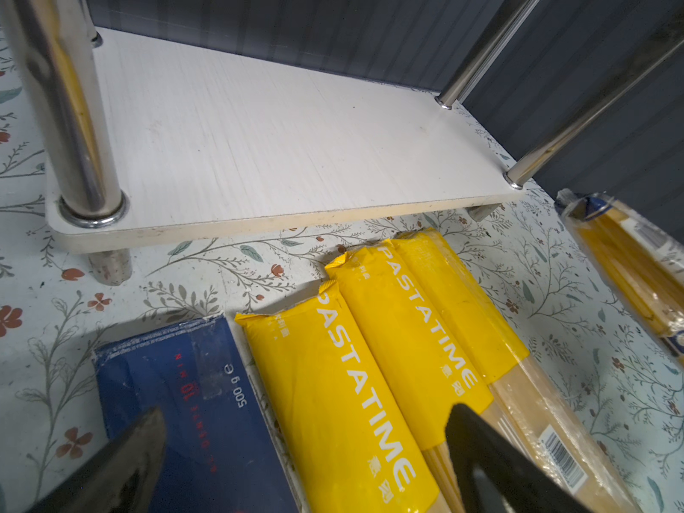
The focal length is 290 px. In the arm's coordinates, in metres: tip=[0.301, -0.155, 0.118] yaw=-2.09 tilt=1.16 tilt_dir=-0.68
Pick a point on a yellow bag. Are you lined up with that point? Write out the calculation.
Yellow bag: at (352, 446)
Spot straight below the gripper: (257, 451)
Error right in the picture ≈ 0.061 m
Error up in the picture ≈ 0.005 m
Picture right, in the arm's axes = (cos(yaw), sin(yaw)) = (cos(-2.09), sin(-2.09)) = (-0.496, -0.868)
Picture up, in the arm's axes = (-sin(yaw), cos(yaw)) = (0.868, -0.496)
Move = error right · picture right + error up · picture up = 0.061 · (-0.496, -0.868) + 0.005 · (0.868, -0.496) = (-0.026, -0.055) m
Goal = tip + move = (0.301, -0.155) + (-0.026, -0.055) = (0.275, -0.210) m
Length of the move = √((-0.026)² + (-0.055)²) = 0.061 m
Lined up (within 0.02 m)? 0.061 ≥ 0.02, so no
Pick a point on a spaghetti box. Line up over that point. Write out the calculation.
Spaghetti box: at (175, 367)
Spot straight below the gripper: (257, 451)
Error right in the picture ≈ -0.048 m
Error up in the picture ≈ 0.034 m
Picture right, in the arm's axes = (cos(yaw), sin(yaw)) = (cos(-2.09), sin(-2.09)) = (-0.496, -0.868)
Picture up, in the arm's axes = (-sin(yaw), cos(yaw)) = (0.868, -0.496)
Move = error right · picture right + error up · picture up = -0.048 · (-0.496, -0.868) + 0.034 · (0.868, -0.496) = (0.053, 0.025) m
Goal = tip + move = (0.301, -0.155) + (0.053, 0.025) = (0.354, -0.130) m
Length of the move = √(0.053² + 0.025²) = 0.059 m
Lined up before moving (within 0.02 m)? 0.059 ≥ 0.02, so no
